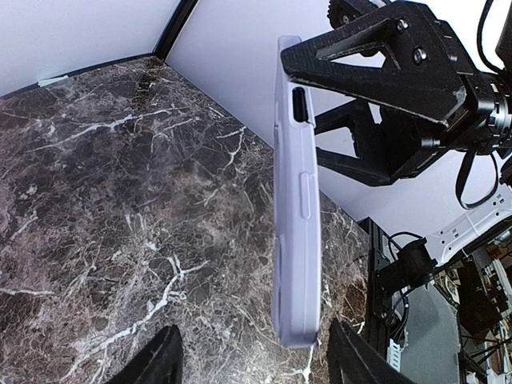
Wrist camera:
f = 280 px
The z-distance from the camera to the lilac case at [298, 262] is 0.09 m.
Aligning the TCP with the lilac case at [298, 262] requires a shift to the right.
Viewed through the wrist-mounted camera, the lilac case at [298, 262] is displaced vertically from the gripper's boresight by 0.03 m up.
